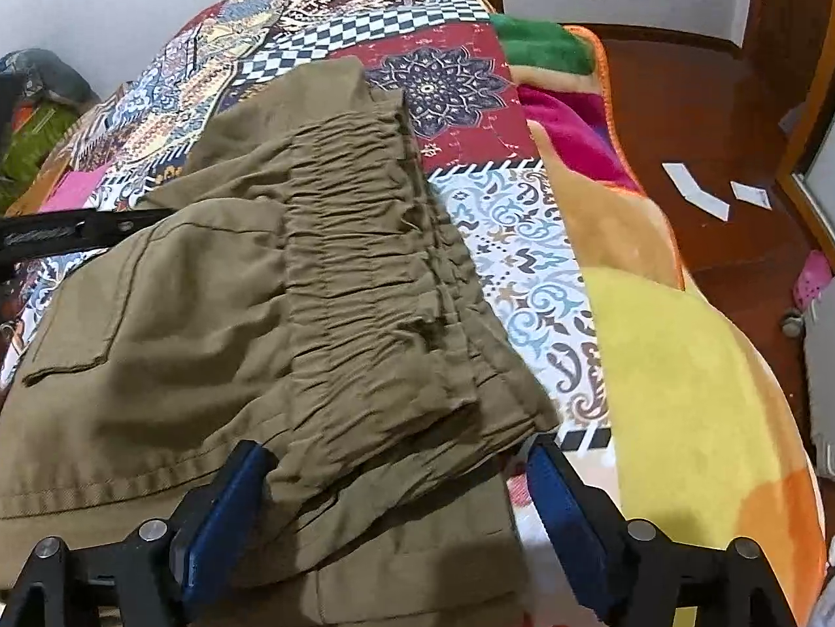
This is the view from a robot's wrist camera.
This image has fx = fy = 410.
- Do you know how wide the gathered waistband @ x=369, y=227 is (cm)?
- 5.9 cm
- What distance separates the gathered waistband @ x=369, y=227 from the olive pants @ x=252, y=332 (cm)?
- Best guess: 5.8 cm.
